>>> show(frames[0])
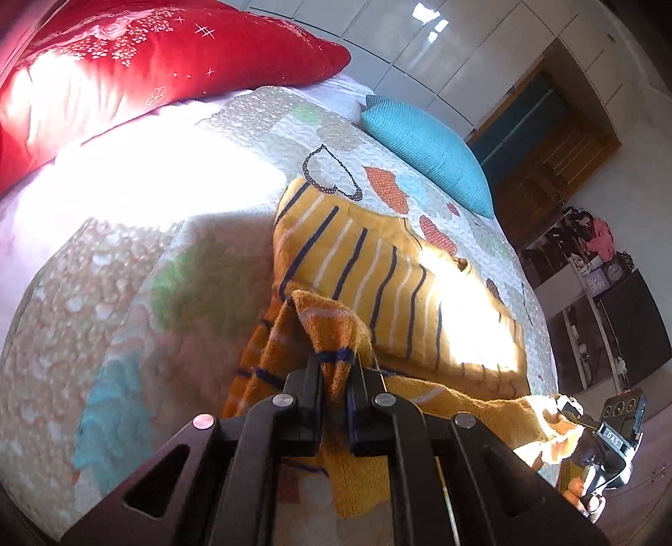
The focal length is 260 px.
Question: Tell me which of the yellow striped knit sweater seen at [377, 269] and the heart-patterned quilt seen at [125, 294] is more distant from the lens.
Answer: yellow striped knit sweater

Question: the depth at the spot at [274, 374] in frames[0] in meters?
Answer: 0.122

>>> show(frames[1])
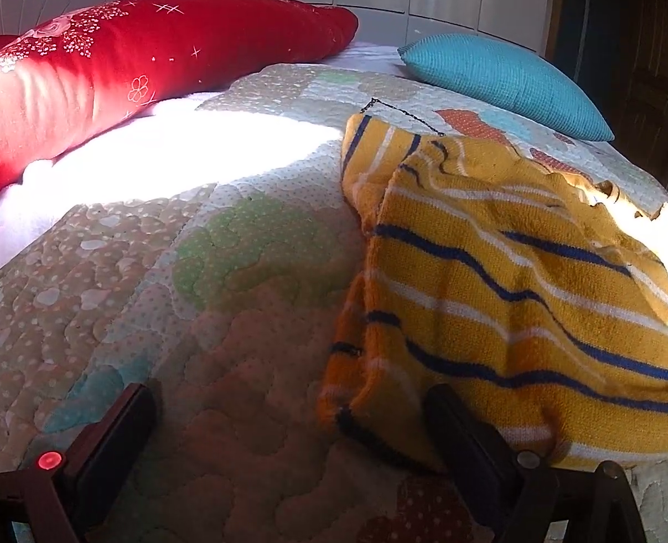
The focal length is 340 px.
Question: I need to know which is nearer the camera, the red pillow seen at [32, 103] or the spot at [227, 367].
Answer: spot at [227, 367]

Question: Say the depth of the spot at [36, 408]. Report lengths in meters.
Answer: 0.078

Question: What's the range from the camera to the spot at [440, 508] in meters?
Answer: 0.081

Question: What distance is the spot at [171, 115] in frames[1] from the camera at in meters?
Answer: 0.317

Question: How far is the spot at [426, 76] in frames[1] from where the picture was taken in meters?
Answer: 0.503

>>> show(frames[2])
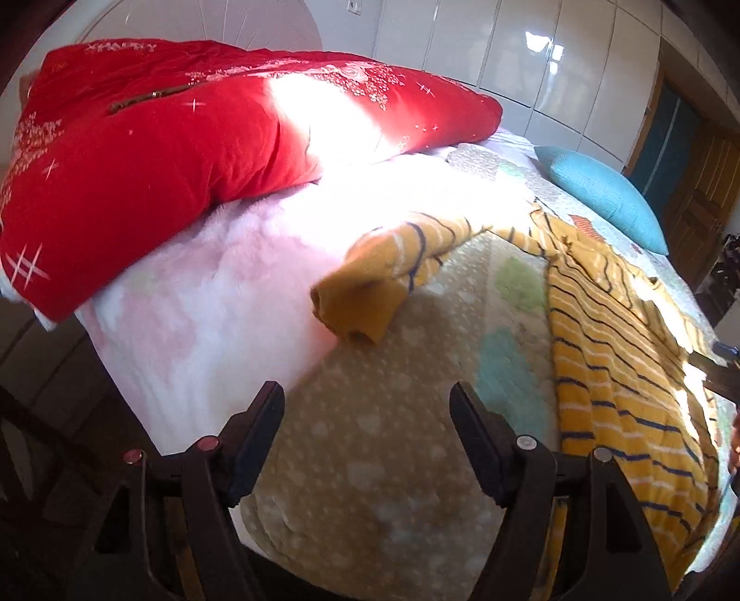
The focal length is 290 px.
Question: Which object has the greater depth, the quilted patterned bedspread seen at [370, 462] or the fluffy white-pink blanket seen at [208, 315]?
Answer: fluffy white-pink blanket

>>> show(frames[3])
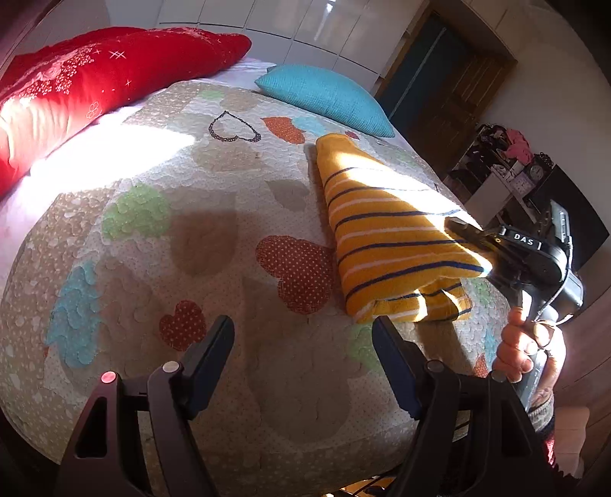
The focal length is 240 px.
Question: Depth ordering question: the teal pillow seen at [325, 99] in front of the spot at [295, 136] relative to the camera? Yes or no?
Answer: No

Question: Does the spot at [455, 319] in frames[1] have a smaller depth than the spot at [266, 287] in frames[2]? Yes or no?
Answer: Yes

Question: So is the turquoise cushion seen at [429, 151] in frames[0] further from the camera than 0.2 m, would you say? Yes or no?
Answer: Yes

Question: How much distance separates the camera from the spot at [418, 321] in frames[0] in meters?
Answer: 0.265

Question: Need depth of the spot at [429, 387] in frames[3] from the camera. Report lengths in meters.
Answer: 0.064

